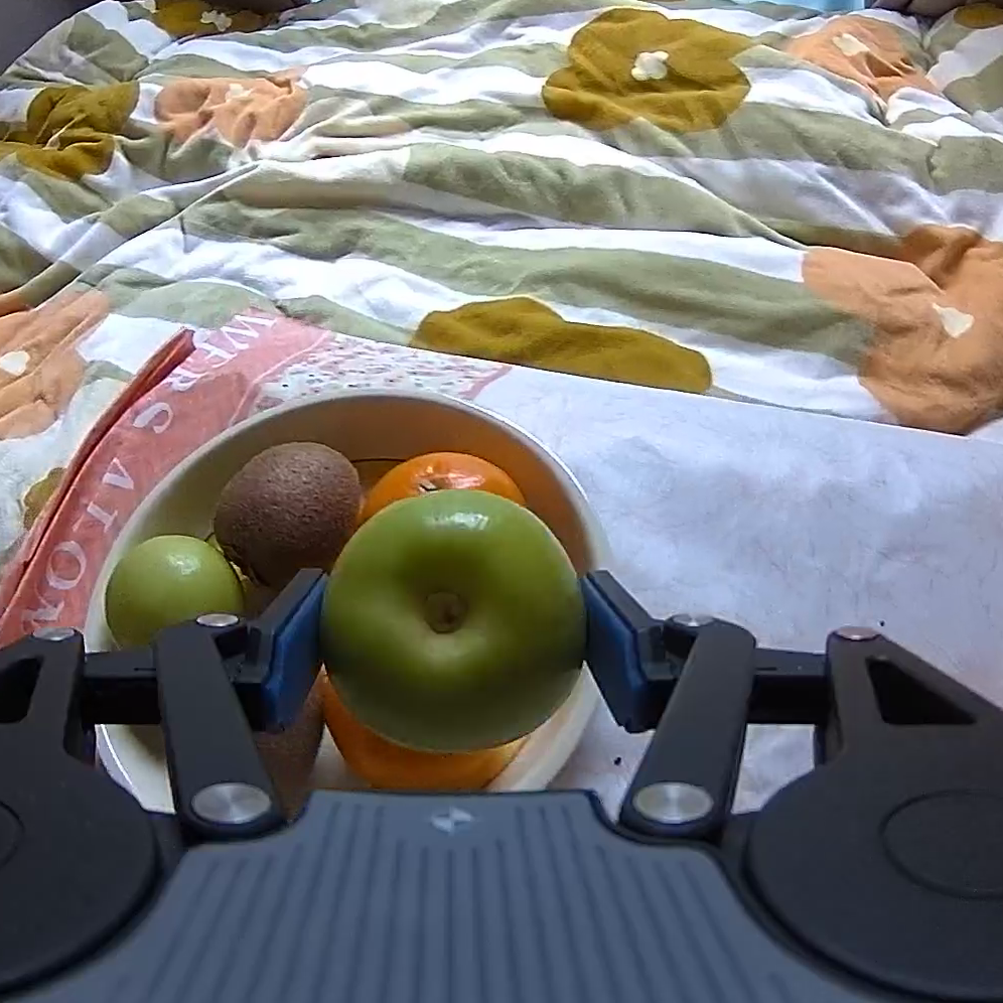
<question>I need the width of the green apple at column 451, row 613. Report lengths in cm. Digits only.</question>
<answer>4.4</answer>
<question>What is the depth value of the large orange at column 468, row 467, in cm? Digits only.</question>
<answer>26.3</answer>
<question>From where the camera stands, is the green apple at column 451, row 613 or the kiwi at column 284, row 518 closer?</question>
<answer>green apple</answer>
